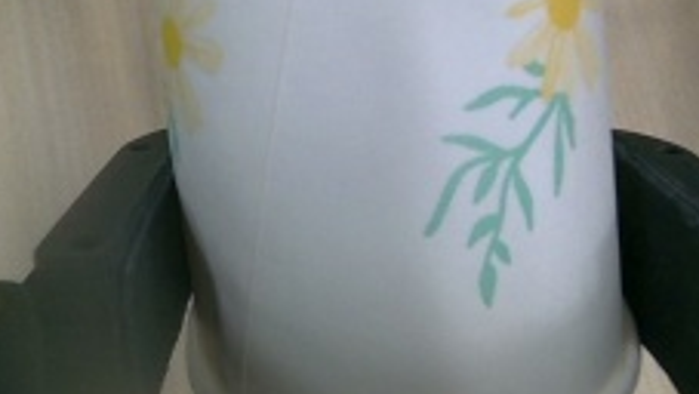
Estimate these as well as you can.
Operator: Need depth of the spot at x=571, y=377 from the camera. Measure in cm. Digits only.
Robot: 6.6
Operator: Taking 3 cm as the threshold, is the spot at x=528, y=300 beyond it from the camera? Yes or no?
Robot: yes
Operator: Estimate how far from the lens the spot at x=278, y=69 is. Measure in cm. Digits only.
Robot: 5.5
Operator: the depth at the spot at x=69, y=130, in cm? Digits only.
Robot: 15.0
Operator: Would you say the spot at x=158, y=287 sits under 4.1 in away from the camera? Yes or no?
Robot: yes
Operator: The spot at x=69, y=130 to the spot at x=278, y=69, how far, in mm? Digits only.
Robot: 111
